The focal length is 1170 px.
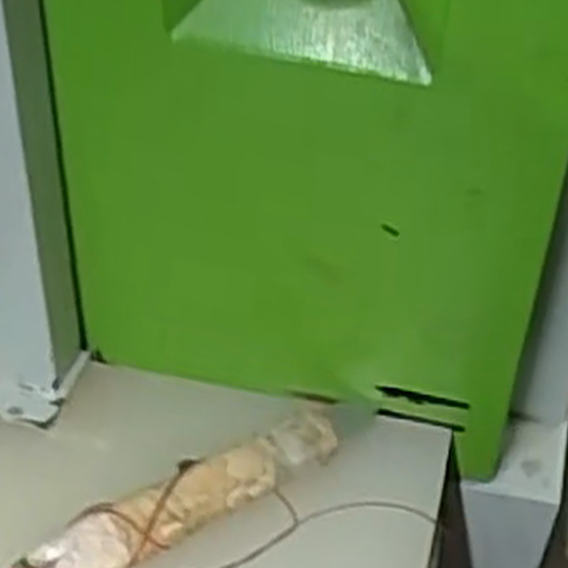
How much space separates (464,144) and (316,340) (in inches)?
5.17

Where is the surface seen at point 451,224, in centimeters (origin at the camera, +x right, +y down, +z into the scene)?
(6.4, -2.3, 45.0)

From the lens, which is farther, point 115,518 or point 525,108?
point 115,518

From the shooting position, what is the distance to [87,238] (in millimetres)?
516

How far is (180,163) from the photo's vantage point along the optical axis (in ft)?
1.53

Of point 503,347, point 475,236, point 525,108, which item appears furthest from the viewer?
point 503,347

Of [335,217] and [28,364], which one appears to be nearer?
[335,217]

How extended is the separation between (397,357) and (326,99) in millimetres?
137

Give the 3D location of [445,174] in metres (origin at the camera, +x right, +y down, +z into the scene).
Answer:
(0.059, -0.040, 0.429)

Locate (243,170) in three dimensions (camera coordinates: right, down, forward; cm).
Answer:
(-1.6, -4.3, 45.6)

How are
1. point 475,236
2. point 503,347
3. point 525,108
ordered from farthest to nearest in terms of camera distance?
point 503,347, point 475,236, point 525,108

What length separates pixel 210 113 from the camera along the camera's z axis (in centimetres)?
43.8

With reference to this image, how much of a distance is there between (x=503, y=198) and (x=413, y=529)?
13.9 centimetres

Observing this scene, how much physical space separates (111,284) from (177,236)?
0.166ft

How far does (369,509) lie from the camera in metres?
0.47

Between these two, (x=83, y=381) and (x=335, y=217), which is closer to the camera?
(x=335, y=217)

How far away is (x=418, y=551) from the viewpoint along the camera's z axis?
470 millimetres

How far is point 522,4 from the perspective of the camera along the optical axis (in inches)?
20.30

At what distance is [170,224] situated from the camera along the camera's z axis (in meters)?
0.49

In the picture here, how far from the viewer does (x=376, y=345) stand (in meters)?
0.51

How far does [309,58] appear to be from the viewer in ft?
1.40

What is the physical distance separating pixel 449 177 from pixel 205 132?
93 millimetres

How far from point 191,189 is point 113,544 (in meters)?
0.14
